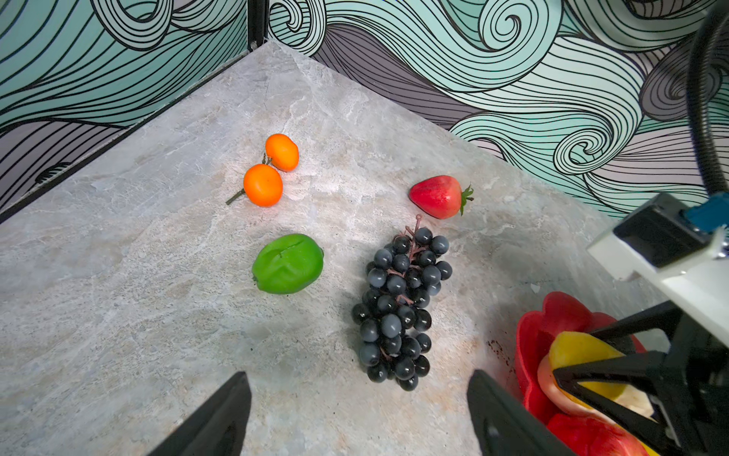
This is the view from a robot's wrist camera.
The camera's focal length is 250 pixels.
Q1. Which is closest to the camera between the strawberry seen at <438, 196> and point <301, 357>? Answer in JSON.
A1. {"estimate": "point <301, 357>"}

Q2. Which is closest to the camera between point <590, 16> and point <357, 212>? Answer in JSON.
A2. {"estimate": "point <357, 212>"}

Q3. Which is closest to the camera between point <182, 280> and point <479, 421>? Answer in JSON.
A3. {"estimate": "point <479, 421>"}

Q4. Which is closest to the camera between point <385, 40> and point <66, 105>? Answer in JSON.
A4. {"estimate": "point <66, 105>"}

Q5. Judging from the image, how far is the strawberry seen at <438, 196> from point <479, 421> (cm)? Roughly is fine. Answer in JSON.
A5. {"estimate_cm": 30}

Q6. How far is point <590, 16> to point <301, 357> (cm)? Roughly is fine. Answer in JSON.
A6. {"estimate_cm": 63}

